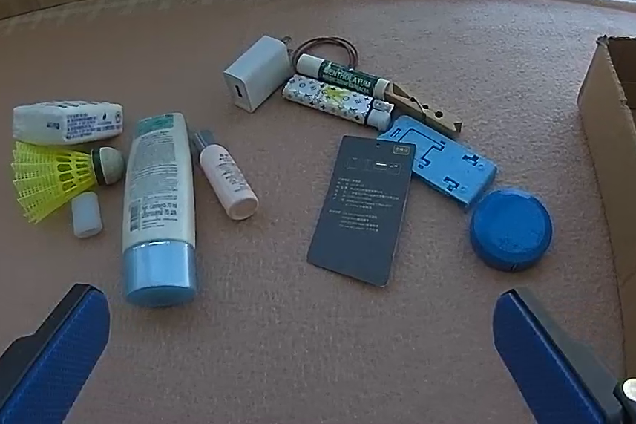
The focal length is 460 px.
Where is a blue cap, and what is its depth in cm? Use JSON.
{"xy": [509, 223], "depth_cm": 24.3}
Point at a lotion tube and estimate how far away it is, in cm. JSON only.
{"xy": [158, 186], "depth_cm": 27.7}
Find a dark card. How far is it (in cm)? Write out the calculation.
Position in the image: (356, 232)
Opposite edges: (326, 195), (402, 217)
Size in the image = sqrt((402 - 326)^2 + (217 - 195)^2) = 79 px
Real size ≈ 4.9 cm
Distance from the camera = focal length * real size / size in the image = 460 * 4.9 / 79 = 28.5 cm
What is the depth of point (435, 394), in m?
0.205
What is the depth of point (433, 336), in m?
0.224
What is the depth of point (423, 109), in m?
0.305
